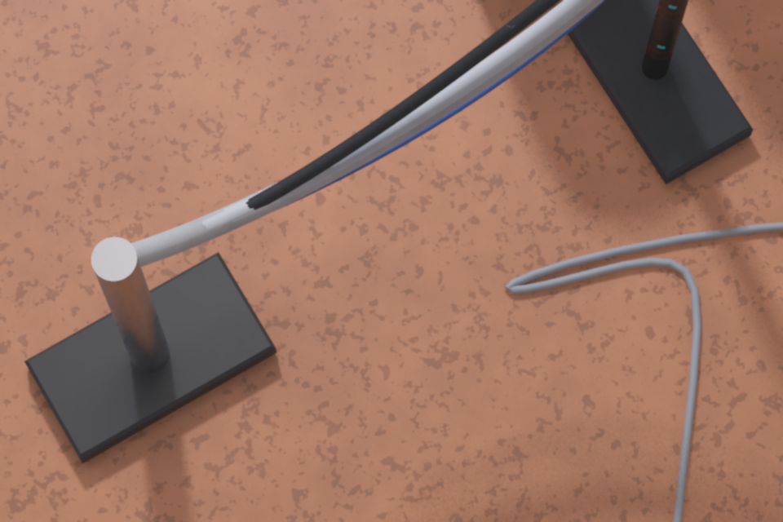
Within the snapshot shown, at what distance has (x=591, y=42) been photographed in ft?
4.60

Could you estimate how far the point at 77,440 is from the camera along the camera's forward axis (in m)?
1.34

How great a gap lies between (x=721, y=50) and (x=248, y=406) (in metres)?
0.33

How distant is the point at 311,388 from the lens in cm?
136.3

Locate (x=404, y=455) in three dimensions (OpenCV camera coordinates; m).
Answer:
(0.007, 0.103, 1.353)

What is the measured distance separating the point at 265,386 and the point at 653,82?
26.8cm

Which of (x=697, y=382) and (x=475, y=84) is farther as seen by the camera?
(x=697, y=382)

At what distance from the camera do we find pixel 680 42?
1401 millimetres

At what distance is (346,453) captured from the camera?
135.3 centimetres

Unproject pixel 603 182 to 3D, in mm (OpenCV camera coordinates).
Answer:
(115, -43, 1395)

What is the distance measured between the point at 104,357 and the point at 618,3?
13.45 inches

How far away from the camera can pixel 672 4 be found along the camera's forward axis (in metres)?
1.29

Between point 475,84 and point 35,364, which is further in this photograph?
point 35,364

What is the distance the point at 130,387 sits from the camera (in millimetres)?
1347

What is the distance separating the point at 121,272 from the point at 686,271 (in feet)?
1.14

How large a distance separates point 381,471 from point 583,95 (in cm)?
23.8

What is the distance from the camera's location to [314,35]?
141.8cm

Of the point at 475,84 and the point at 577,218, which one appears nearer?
the point at 475,84

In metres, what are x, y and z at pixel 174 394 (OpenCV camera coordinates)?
(-0.114, 0.070, 1.346)

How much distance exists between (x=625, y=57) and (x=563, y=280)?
0.13 m

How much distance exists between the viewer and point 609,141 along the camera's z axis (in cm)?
140.1
